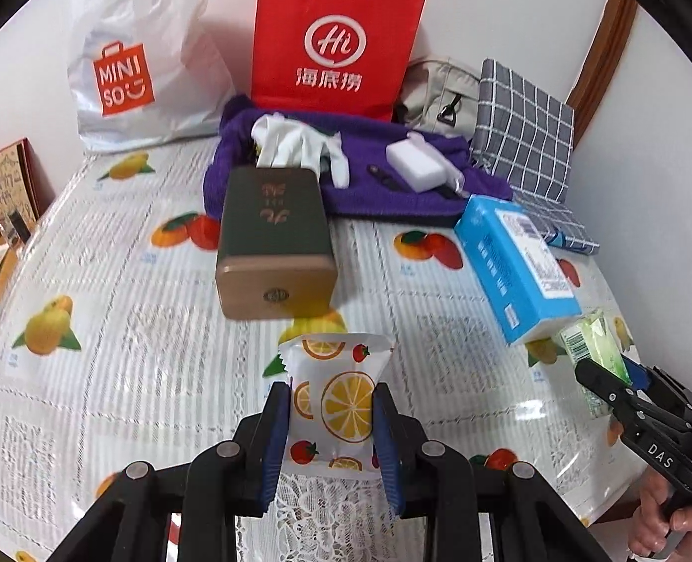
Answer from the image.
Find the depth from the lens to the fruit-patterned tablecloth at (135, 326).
Maybe 199 millimeters.

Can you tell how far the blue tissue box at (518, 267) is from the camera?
I'd estimate 258 millimeters.

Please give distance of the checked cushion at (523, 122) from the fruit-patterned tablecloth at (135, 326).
About 598 millimeters.

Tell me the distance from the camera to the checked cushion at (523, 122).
Its depth is about 407 millimeters.

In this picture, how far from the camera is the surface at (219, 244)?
It's 193 millimeters away.

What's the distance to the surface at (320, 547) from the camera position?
Around 136 millimeters.

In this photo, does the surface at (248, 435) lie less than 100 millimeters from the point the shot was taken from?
yes

